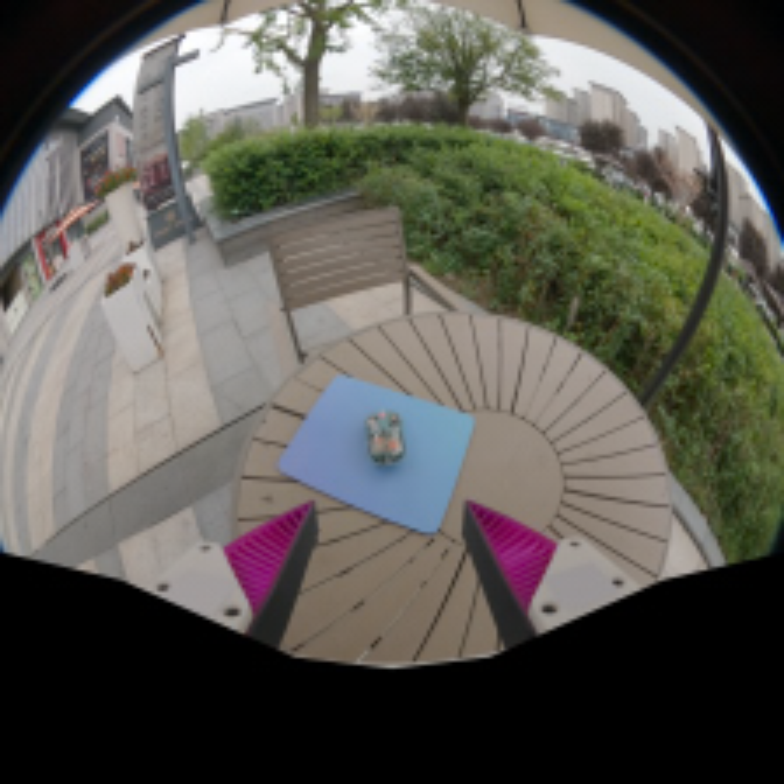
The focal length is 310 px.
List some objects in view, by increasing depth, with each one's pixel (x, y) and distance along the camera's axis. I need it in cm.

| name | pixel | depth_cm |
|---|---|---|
| small patterned figurine | [386, 446] | 43.8 |
| blue mat | [327, 449] | 46.6 |
| brown slatted chair | [323, 260] | 97.1 |
| white planter | [152, 281] | 199.4 |

